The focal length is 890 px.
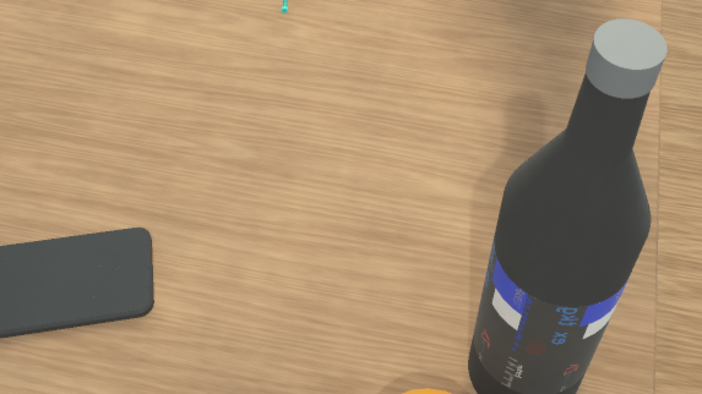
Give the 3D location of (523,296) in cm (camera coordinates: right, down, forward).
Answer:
(9.1, 5.3, 46.8)

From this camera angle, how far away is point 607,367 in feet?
1.972

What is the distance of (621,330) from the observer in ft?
2.026

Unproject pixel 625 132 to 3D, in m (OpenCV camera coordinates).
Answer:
(0.120, -0.028, 0.383)

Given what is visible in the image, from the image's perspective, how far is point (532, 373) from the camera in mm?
525

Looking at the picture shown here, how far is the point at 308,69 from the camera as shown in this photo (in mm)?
771

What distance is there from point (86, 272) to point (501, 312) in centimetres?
30.7

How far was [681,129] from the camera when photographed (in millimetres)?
1792

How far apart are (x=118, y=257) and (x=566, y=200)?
1.174 ft

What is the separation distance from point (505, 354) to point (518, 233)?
0.369ft

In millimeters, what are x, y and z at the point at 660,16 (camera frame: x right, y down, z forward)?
(287, -167, 810)

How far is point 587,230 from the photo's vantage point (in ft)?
1.373

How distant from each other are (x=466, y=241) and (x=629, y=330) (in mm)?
133

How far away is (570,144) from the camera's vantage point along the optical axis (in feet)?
1.325

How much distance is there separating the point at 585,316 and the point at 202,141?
369 millimetres

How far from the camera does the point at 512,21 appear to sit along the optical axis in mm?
806

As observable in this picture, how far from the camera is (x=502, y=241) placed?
46.1cm
